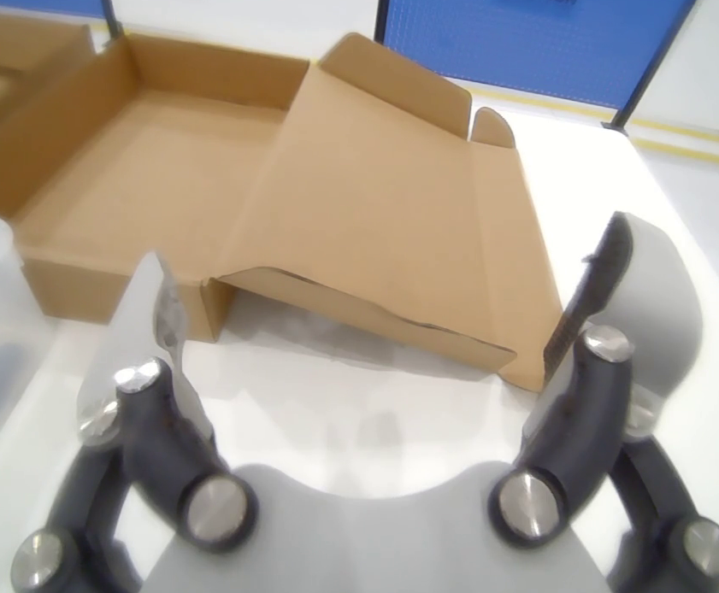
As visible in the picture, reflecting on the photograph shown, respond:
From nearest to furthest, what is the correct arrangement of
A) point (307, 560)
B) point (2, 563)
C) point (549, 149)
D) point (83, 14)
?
1. point (307, 560)
2. point (2, 563)
3. point (549, 149)
4. point (83, 14)

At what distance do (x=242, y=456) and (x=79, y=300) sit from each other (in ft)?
0.475

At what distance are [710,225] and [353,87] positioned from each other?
2.303m

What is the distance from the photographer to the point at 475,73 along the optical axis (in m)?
2.187

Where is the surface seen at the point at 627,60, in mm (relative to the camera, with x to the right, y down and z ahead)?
(1515, -1320, 2034)

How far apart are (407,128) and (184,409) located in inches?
16.30

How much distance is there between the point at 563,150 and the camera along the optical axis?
50.2 centimetres

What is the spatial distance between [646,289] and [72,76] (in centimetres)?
49.0

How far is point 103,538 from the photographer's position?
0.081 m

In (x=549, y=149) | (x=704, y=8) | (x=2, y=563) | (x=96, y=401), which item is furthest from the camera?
(x=704, y=8)

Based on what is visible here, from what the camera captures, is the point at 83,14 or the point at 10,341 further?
the point at 83,14

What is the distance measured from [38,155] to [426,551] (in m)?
0.443

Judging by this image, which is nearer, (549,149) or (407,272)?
(407,272)

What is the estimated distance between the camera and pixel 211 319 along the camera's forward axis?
0.905ft

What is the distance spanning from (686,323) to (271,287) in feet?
0.669

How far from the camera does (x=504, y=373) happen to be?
30.5 cm

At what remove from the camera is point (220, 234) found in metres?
0.355

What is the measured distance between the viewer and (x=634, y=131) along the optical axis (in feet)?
7.754

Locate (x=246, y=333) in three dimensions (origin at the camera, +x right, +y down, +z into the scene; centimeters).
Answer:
(-8.2, 2.6, 30.5)

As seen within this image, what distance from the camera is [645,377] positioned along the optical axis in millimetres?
76

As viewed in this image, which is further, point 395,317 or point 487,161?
point 487,161

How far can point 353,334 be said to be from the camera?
0.315m

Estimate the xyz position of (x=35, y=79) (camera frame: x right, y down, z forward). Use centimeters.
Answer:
(-32.2, -21.0, 37.8)
